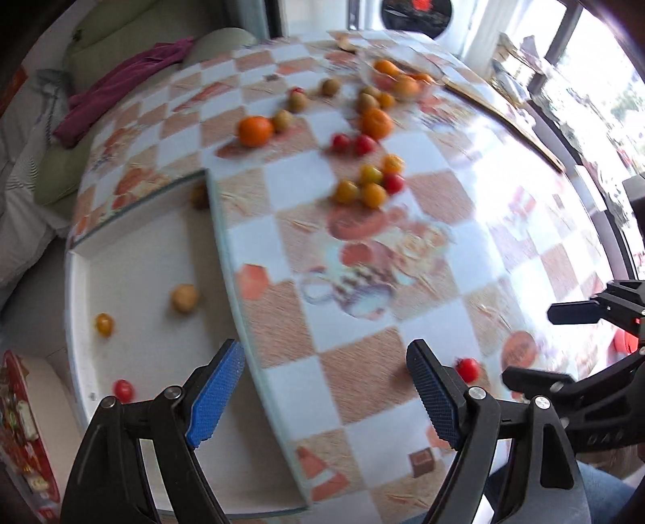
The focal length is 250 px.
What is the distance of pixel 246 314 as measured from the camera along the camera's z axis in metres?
0.192

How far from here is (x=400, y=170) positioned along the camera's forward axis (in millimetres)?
214

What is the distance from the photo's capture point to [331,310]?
193 millimetres

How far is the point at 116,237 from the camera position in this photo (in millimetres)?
206

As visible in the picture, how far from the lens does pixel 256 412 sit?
0.164 meters

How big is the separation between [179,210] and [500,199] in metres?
0.350

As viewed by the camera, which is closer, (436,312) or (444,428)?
(444,428)

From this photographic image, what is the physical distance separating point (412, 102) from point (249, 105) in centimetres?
22.3

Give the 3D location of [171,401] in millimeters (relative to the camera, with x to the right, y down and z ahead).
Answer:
(-52, 43, 65)

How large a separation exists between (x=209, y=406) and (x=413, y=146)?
0.294 meters

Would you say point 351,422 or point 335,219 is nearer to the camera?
point 351,422

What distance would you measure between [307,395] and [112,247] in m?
0.265

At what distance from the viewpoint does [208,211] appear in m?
0.217

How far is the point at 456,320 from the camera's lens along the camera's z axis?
0.618 feet

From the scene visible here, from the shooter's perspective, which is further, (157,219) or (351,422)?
(157,219)

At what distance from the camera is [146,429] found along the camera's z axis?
54 millimetres

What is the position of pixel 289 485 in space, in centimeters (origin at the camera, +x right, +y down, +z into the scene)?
(-2.8, 17.0, 14.5)
